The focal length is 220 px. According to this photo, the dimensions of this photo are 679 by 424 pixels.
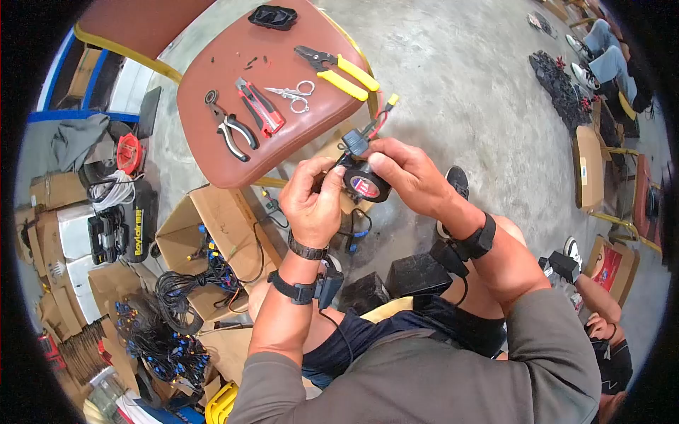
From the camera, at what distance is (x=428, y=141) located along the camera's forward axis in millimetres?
730

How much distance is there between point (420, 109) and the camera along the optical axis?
70.6cm

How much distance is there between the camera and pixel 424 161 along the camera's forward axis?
24.8 centimetres

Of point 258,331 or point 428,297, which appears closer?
point 258,331

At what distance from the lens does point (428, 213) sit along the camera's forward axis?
254mm

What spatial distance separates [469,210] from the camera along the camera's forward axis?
25.2 cm

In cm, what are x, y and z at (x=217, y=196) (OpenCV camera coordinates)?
(-42.9, -6.5, 63.8)

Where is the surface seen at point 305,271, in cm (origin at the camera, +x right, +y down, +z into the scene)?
(-5.8, 8.1, 30.4)

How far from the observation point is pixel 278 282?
0.309 m

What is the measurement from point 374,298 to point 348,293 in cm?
13.8

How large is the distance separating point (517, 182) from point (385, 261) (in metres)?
0.664

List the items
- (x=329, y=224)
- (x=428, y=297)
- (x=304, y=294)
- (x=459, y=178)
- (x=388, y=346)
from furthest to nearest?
(x=459, y=178) > (x=428, y=297) > (x=388, y=346) > (x=304, y=294) > (x=329, y=224)

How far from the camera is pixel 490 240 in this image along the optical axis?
24.0 centimetres

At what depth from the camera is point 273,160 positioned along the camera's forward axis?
0.359m

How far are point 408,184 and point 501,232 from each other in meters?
0.157

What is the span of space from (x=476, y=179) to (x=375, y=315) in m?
0.616

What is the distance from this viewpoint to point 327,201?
0.265 meters

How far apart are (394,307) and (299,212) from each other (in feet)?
1.438

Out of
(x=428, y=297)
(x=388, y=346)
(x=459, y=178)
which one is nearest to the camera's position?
(x=388, y=346)

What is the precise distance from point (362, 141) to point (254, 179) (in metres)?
0.225

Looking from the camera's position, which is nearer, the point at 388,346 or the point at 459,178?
the point at 388,346

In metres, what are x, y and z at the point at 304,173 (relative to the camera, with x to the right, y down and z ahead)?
(-0.046, -0.048, 0.241)
